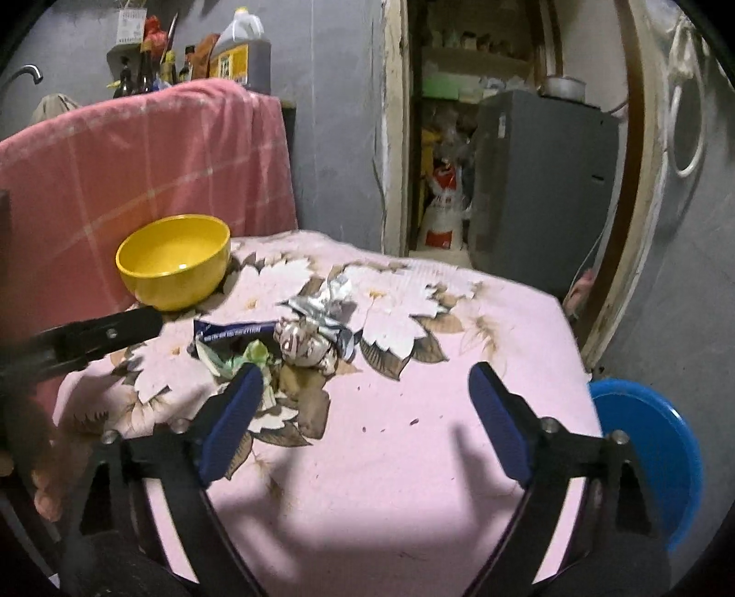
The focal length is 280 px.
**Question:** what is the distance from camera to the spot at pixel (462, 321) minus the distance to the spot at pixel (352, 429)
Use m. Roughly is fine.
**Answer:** 0.05 m

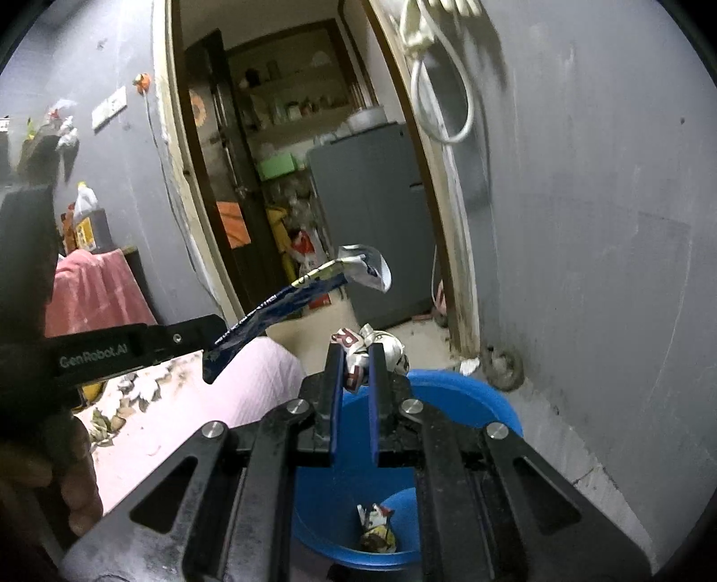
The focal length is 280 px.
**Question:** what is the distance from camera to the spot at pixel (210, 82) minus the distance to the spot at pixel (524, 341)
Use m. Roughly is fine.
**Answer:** 0.45 m

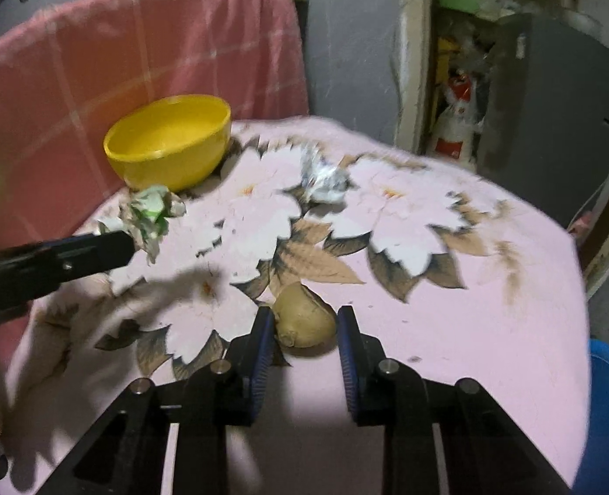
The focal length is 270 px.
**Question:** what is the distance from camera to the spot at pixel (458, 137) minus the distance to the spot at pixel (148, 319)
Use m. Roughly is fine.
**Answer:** 1.05 m

